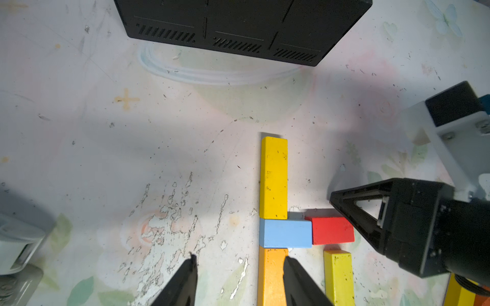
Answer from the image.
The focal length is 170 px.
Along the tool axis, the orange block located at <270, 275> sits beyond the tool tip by 5 cm.
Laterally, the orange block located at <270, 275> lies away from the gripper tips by 3 cm to the right.
